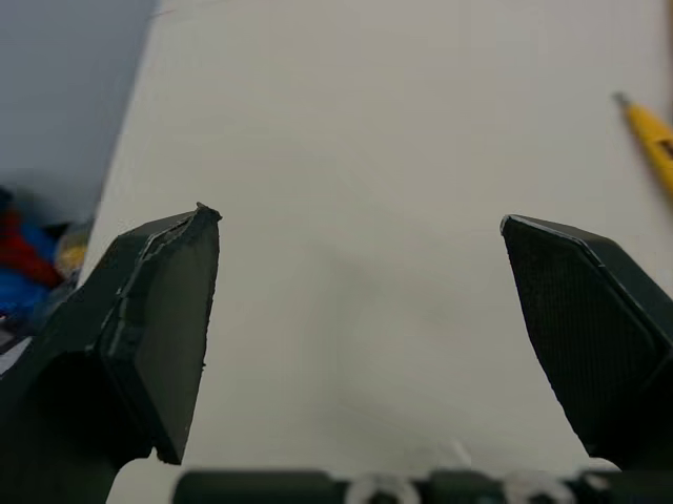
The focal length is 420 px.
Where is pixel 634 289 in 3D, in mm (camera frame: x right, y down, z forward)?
(44, 6, 61)

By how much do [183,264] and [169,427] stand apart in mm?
26

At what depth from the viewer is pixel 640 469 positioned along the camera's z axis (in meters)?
0.059

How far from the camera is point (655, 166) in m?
0.206

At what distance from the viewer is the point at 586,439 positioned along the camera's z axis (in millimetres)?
68

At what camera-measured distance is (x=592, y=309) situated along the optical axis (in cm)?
6.6

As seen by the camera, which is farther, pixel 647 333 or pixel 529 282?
pixel 529 282

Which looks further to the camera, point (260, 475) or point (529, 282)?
point (529, 282)

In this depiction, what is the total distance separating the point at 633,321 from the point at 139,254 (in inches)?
2.93

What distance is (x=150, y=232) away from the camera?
0.073 metres

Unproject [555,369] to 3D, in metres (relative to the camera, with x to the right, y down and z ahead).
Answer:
(0.041, 0.022, 0.076)

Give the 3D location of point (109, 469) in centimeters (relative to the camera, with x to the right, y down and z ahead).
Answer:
(-3.4, 3.3, 6.2)

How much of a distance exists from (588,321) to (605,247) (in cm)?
1.3

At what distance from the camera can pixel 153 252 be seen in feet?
0.216

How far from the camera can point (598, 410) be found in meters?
0.065

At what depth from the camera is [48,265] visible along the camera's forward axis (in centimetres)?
91.6

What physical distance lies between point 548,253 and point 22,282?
109.2 centimetres

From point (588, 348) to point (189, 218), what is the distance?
0.077 metres

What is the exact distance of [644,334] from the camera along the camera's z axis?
0.185ft
